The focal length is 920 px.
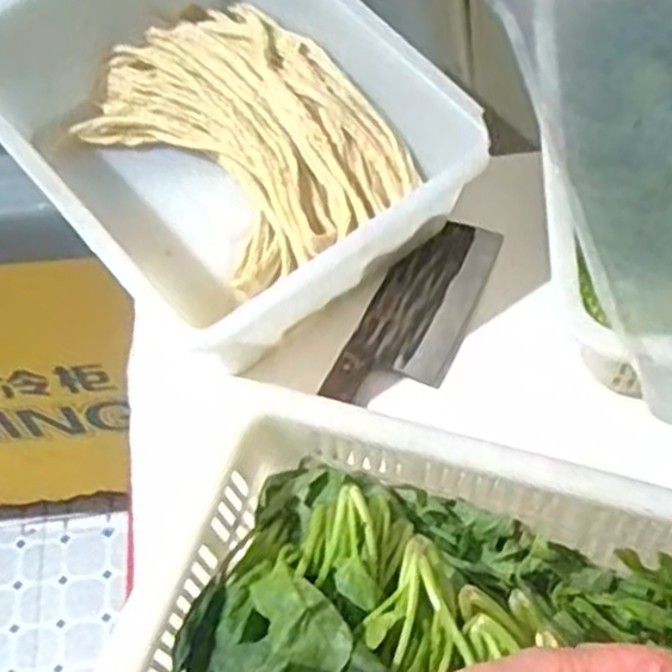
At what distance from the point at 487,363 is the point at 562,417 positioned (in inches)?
3.12

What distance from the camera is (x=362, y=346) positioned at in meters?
0.794

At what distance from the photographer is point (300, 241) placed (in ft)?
2.667

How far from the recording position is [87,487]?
145.7 cm

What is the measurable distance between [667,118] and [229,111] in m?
0.392

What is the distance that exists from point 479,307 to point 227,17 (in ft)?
1.281

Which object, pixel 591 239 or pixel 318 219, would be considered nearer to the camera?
pixel 591 239

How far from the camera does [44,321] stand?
1092mm

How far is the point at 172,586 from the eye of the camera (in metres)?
0.568

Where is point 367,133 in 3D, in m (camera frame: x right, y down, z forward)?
(0.029, -0.184, 0.852)

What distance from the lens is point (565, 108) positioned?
782mm

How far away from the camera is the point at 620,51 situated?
82.4 centimetres

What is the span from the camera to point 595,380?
75.7 centimetres

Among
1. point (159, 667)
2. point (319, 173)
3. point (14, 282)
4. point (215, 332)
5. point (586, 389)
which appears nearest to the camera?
point (159, 667)

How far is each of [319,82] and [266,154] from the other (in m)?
0.084

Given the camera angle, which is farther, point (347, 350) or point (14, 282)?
point (14, 282)

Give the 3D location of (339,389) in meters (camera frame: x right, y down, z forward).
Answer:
(0.003, 0.046, 0.772)

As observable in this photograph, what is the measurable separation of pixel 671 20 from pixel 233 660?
0.663 meters

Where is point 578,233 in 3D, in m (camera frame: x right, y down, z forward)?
(0.187, -0.078, 0.708)

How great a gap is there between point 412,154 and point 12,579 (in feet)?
3.397

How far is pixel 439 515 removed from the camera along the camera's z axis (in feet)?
2.058

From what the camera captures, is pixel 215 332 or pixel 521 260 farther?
pixel 521 260

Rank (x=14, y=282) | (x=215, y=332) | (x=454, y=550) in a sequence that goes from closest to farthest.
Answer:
1. (x=454, y=550)
2. (x=215, y=332)
3. (x=14, y=282)
